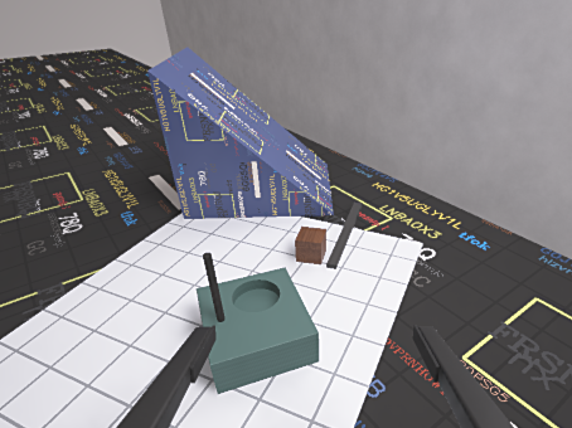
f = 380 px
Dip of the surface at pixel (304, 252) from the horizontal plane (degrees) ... 90
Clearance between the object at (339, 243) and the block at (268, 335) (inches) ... 1.9
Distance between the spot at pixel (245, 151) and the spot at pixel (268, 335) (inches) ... 7.9
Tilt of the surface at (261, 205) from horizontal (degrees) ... 90
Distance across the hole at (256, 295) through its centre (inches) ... 1.3
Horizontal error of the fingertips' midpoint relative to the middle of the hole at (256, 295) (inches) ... 4.1
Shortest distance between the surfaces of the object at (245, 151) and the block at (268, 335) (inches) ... 4.9
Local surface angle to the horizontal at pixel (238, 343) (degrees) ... 0
